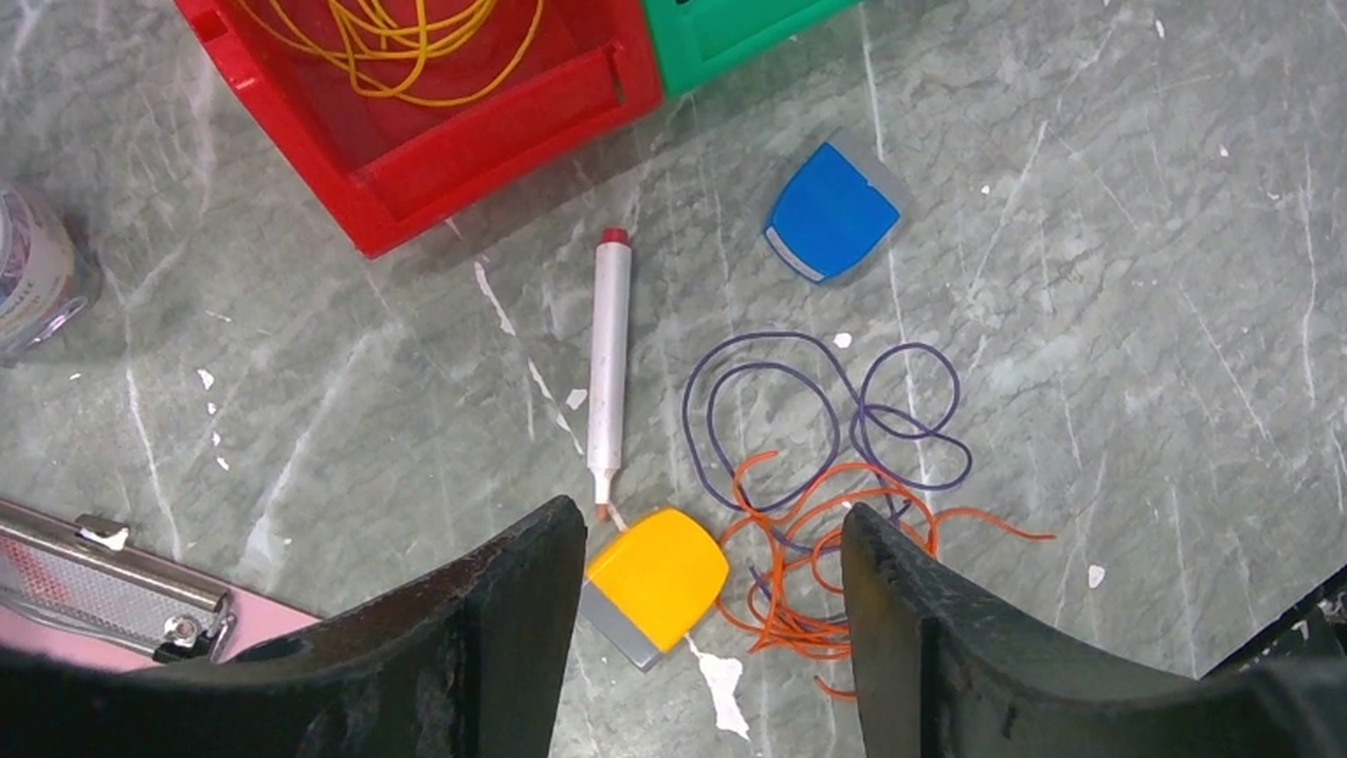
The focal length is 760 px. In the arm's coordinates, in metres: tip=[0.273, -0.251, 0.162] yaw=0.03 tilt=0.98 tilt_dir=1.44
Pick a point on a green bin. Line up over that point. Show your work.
Green bin: at (709, 30)
Spot straight below the gripper: (635, 495)
Error right in the image ≈ 0.019 m
Error up in the image ≈ 0.166 m
Image right, in the arm's axes = (cos(yaw), sin(yaw)) = (cos(0.03), sin(0.03)) = (1.000, 0.030)
Image up, in the arm's axes = (-sin(yaw), cos(yaw)) = (-0.030, 1.000)
Move = error right × image right + error up × image up = 0.019 × (1.000, 0.030) + 0.166 × (-0.030, 1.000) = (0.014, 0.167) m
Goal = tip + move = (0.273, -0.251) + (0.014, 0.167) = (0.287, -0.084) m
Length of the move = √(0.014² + 0.167²) = 0.168 m
Already lined up (within 0.02 m)? 0.168 ≥ 0.02, so no
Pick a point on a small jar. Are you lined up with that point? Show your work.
Small jar: at (48, 281)
Spot straight below the gripper: (635, 495)
Error right in the image ≈ -0.187 m
Error up in the image ≈ 0.067 m
Image right, in the arm's axes = (cos(yaw), sin(yaw)) = (cos(0.03), sin(0.03)) = (1.000, 0.030)
Image up, in the arm's axes = (-sin(yaw), cos(yaw)) = (-0.030, 1.000)
Move = error right × image right + error up × image up = -0.187 × (1.000, 0.030) + 0.067 × (-0.030, 1.000) = (-0.189, 0.061) m
Goal = tip + move = (0.273, -0.251) + (-0.189, 0.061) = (0.084, -0.190) m
Length of the move = √((-0.189)² + 0.061²) = 0.199 m
Lined up (within 0.02 m)? 0.199 ≥ 0.02, so no
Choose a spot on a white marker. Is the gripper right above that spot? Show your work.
White marker: at (611, 258)
Spot straight below the gripper: (635, 495)
Error right in the image ≈ -0.011 m
Error up in the image ≈ 0.090 m
Image right, in the arm's axes = (cos(yaw), sin(yaw)) = (cos(0.03), sin(0.03)) = (1.000, 0.030)
Image up, in the arm's axes = (-sin(yaw), cos(yaw)) = (-0.030, 1.000)
Move = error right × image right + error up × image up = -0.011 × (1.000, 0.030) + 0.090 × (-0.030, 1.000) = (-0.014, 0.090) m
Goal = tip + move = (0.273, -0.251) + (-0.014, 0.090) = (0.259, -0.161) m
Length of the move = √((-0.014)² + 0.090²) = 0.091 m
Lined up (within 0.02 m)? 0.091 ≥ 0.02, so no
